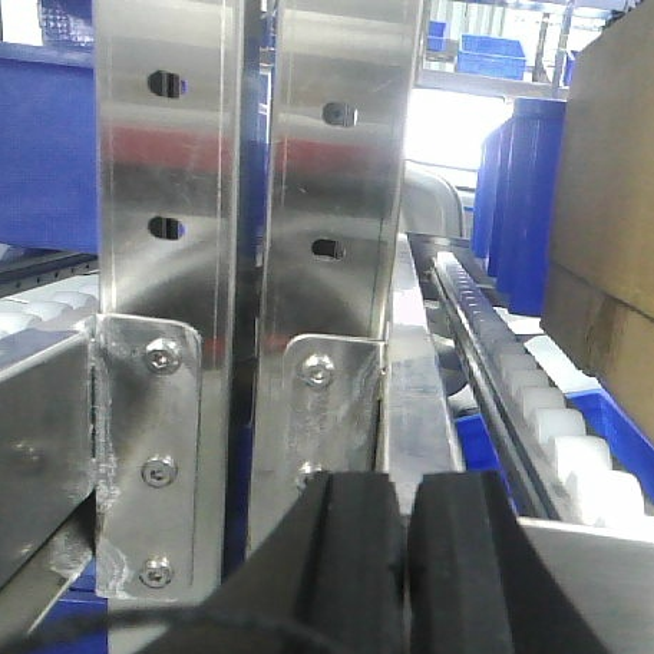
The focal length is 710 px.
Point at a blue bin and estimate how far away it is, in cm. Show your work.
Location: (25, 99)
Opposite edges: (25, 46), (25, 245)
Apparent size = 245 − 46 = 199 px
Real size ≈ 17.8 cm
Depth = focal length × real size / apparent size = 710 × 17.8 / 199 = 63.5 cm
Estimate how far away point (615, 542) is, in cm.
14.0
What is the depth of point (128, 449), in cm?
27.6
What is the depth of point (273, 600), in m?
0.07
